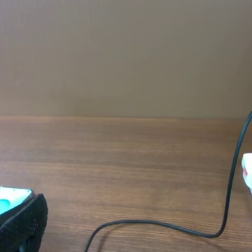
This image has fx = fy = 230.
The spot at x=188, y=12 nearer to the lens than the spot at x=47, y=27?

yes

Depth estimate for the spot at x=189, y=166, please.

41.9cm

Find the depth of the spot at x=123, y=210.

34.2cm

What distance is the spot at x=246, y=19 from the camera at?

49.1cm

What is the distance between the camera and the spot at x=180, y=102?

61.1cm

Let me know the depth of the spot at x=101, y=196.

37.5cm

